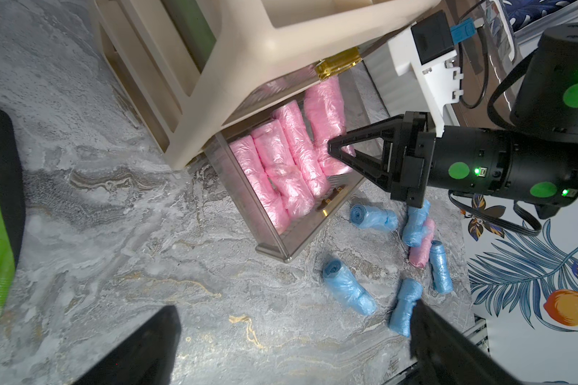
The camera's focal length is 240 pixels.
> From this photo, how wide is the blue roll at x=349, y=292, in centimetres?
About 4.3 cm
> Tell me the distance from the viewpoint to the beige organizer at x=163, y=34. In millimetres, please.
About 152 mm
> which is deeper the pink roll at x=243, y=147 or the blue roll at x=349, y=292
The blue roll
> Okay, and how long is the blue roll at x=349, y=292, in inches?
About 4.1 in
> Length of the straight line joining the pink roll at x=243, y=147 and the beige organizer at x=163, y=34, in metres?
About 0.108 m
